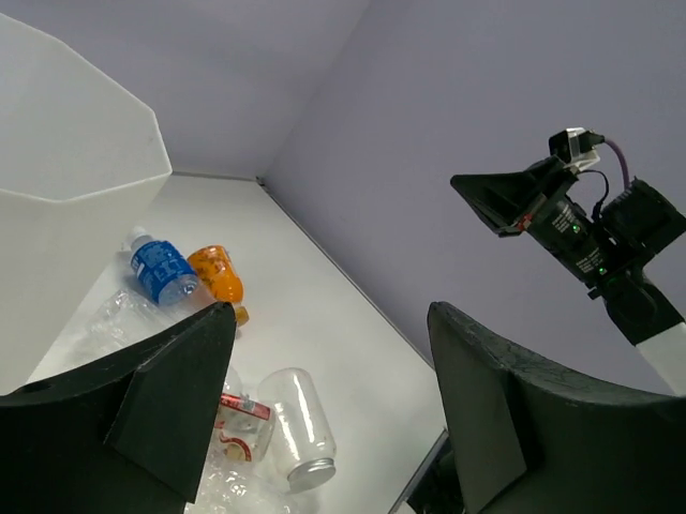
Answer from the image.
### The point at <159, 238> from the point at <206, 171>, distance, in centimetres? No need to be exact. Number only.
33

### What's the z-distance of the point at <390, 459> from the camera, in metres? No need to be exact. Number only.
0.61

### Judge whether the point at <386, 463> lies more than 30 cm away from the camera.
Yep

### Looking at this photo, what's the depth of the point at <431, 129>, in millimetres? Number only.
881

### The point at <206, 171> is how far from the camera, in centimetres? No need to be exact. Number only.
95

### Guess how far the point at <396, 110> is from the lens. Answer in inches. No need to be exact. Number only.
36

